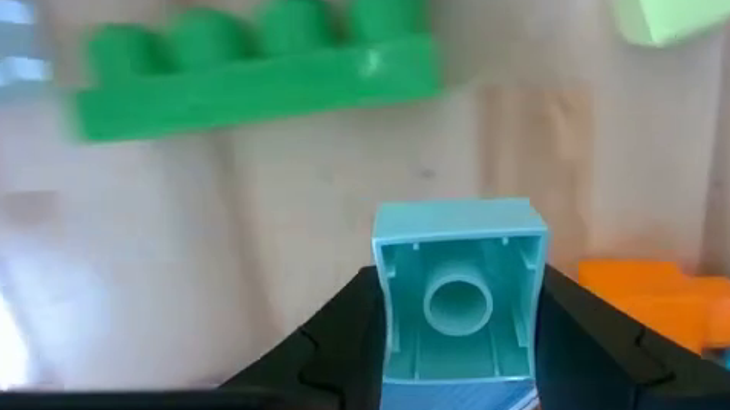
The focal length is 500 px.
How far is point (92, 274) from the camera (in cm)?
22.3
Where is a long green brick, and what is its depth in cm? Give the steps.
Pixel: (211, 77)
Endpoints: (80, 91), (429, 33)
Span in the image = √((429 − 80)² + (91 − 33)²) = 354 px
Physical span ≈ 11.6 cm
Distance from the camera = focal length × physical span ÷ span in the image = 500 × 11.6 ÷ 354 = 16.4 cm
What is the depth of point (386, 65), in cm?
15.1
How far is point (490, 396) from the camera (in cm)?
20.8
